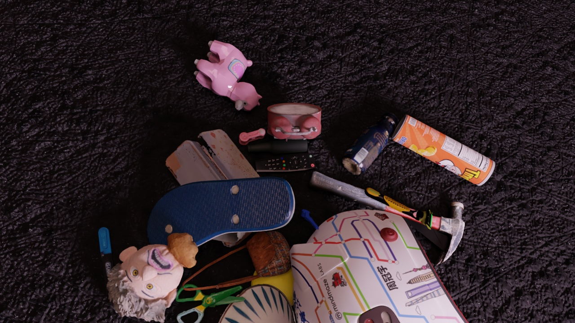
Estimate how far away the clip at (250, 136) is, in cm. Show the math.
Edges: (238, 139), (265, 134)
Real size parallel to the image plane ≈ 5.6 cm
Size in pixels = √((265 − 238)² + (139 − 134)²) = 27 px
Focal length ≈ 410 px
Depth = focal length × real size ÷ size in pixels = 410 × 5.6 ÷ 27 = 85.0 cm
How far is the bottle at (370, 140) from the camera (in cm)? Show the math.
Edges: (396, 117), (347, 170)
Real size parallel to the image plane ≈ 15.4 cm
Size in pixels = √((396 − 347)² + (170 − 117)²) = 72 px
Depth = focal length × real size ÷ size in pixels = 410 × 15.4 ÷ 72 = 87.7 cm
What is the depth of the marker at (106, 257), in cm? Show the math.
Edges: (100, 227), (106, 281)
Real size parallel to the image plane ≈ 9.5 cm
Size in pixels = √((106 − 100)² + (281 − 227)²) = 54 px
Depth = focal length × real size ÷ size in pixels = 410 × 9.5 ÷ 54 = 72.1 cm
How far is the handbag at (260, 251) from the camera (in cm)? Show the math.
Edges: (182, 283), (290, 258)
Real size parallel to the image plane ≈ 19.5 cm
Size in pixels = √((290 − 182)² + (283 − 258)²) = 111 px
Depth = focal length × real size ÷ size in pixels = 410 × 19.5 ÷ 111 = 72.0 cm
